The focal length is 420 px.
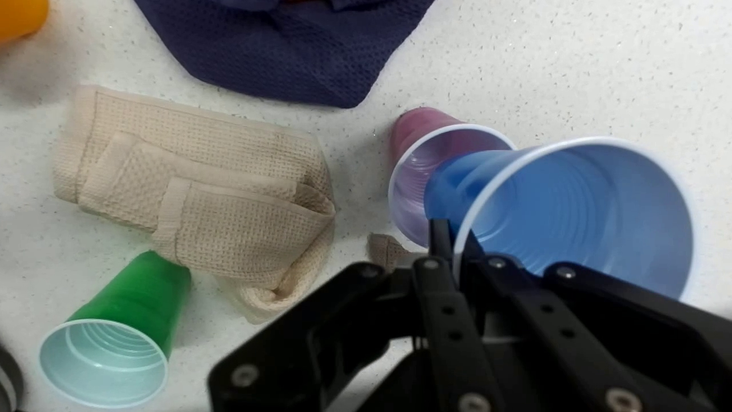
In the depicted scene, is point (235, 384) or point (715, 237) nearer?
point (235, 384)

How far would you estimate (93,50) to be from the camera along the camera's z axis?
330 millimetres

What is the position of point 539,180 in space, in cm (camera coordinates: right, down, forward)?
(9.3, -1.4, 22.8)

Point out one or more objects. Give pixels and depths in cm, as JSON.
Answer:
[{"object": "folded beige woven cloth", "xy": [239, 226], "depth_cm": 34.5}]

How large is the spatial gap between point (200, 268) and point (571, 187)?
0.915 ft

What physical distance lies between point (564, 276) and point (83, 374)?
38.9 cm

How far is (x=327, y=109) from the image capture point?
0.36m

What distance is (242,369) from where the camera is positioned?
0.09 metres

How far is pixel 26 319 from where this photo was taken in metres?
0.44

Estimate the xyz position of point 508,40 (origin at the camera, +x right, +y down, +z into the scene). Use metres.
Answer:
(0.115, -0.137, 0.347)

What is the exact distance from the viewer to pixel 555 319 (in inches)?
3.67

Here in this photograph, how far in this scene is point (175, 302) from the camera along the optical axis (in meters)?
0.38

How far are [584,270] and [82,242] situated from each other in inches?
17.34

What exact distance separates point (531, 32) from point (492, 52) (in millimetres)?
35

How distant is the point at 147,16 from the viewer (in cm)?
31.5

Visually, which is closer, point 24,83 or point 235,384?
point 235,384

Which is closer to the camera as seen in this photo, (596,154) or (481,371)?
(481,371)

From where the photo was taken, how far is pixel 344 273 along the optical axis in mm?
123
